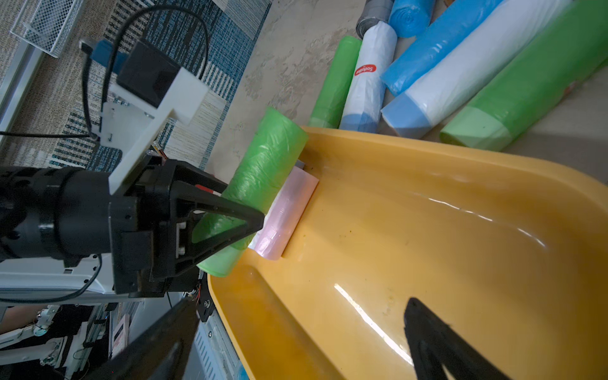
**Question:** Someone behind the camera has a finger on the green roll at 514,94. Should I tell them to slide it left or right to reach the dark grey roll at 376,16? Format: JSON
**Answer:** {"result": "left"}

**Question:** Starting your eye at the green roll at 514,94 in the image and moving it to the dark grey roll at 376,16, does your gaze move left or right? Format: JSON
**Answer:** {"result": "left"}

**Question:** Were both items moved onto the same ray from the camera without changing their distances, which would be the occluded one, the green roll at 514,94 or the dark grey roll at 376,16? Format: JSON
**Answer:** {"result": "the dark grey roll"}

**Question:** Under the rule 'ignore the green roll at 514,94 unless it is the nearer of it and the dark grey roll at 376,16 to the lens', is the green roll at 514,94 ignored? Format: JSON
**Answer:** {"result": "no"}

